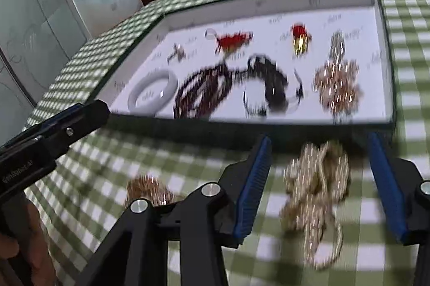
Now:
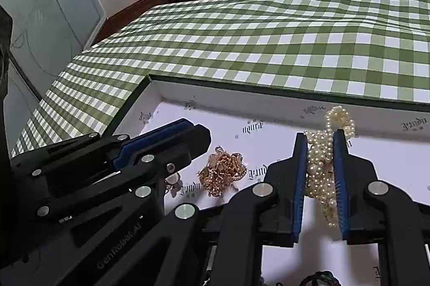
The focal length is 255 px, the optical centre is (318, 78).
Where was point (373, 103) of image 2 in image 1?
out of view
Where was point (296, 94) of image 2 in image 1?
out of view
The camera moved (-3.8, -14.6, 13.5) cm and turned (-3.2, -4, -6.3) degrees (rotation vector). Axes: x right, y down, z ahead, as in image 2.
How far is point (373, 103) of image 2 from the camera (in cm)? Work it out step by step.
Same point in image 1: out of view, so can't triangulate
Depth by eye: about 16.4 cm
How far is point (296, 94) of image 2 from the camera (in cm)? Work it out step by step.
Same point in image 1: out of view, so can't triangulate
Depth by eye: about 17.8 cm
